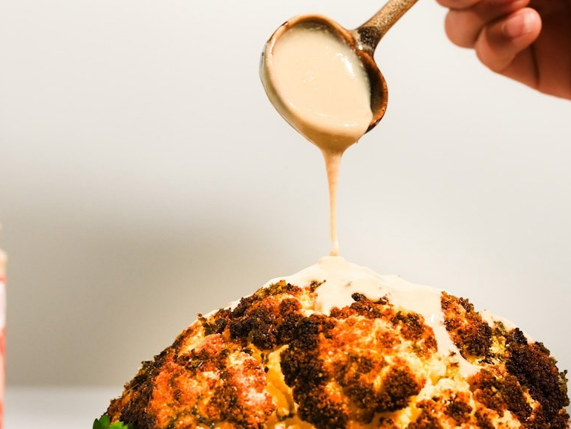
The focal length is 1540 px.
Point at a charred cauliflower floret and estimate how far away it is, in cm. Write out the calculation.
Pixel: (359, 399)
Edge pixels: (136, 375), (565, 415)
Apparent span = √((565 − 136)² + (415 − 375)²) = 431 px
Actual span ≈ 14.8 cm
Depth = focal length × actual span ÷ apparent span = 1540 × 14.8 ÷ 431 = 52.9 cm
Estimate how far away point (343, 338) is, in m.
0.531
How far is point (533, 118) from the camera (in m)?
0.975
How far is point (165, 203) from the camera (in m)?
0.950
